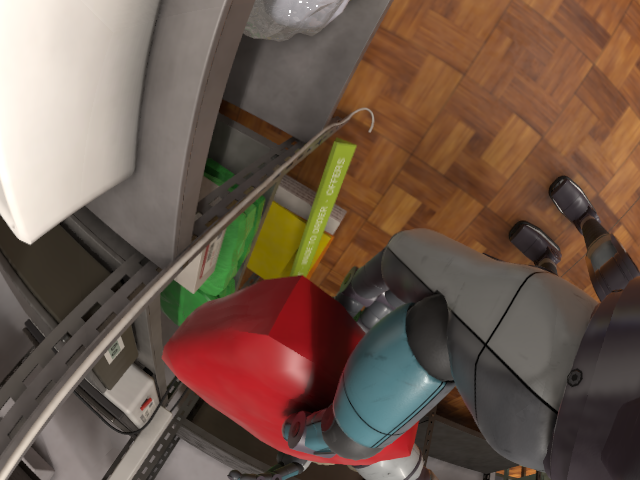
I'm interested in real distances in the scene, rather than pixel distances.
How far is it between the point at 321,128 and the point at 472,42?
495 millimetres

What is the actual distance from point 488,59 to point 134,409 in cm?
118.1

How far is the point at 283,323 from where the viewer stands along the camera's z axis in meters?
0.154

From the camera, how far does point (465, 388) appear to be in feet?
0.236

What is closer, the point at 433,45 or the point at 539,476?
the point at 433,45

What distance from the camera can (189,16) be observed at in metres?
0.149

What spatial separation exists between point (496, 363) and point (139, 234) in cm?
34.1

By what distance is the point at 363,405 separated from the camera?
9.5 centimetres

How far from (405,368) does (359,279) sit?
0.102 metres

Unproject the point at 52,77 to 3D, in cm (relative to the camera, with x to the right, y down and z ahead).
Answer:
(-15.0, -9.1, 10.8)

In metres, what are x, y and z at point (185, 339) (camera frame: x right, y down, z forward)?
(-0.095, 0.070, 0.194)

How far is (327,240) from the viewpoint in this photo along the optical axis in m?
1.043

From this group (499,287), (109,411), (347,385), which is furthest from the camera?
(109,411)

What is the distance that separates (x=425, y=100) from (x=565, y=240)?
67.2cm

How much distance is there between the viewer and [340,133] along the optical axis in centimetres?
92.0

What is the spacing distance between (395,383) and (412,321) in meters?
0.021

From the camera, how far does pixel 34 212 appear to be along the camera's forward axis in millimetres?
145

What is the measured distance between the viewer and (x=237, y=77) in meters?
0.625

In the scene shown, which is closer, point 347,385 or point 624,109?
point 347,385

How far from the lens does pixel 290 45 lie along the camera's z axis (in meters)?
0.548

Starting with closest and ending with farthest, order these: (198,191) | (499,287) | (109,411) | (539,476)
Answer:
(499,287) → (198,191) → (109,411) → (539,476)

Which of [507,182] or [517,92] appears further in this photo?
[507,182]

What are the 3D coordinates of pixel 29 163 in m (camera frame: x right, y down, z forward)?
(-0.178, -0.047, 0.124)
